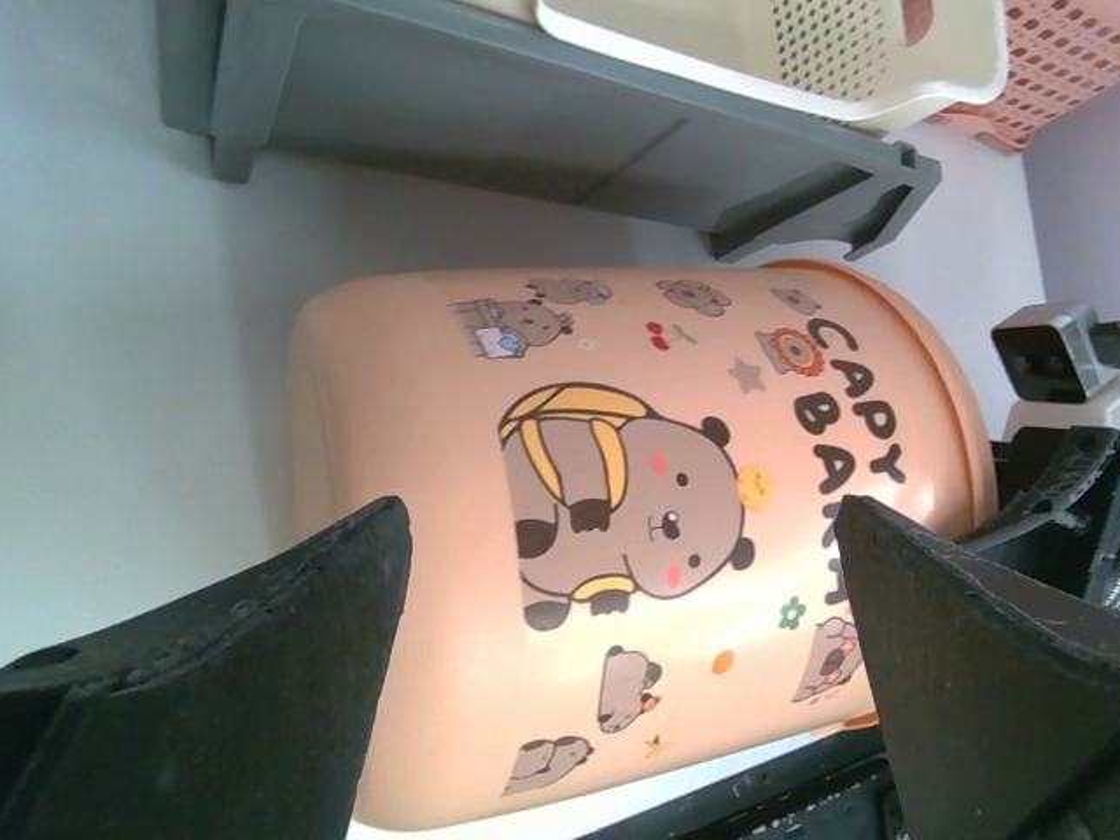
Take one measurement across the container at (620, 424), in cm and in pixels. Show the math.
Real span ≈ 17.7 cm
Opposite edges: (596, 269), (700, 759)
Apparent span = sqrt((700 - 596)^2 + (759 - 269)^2) = 501 px
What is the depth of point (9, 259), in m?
0.328
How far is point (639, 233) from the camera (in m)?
0.514
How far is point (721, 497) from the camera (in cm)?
24.0
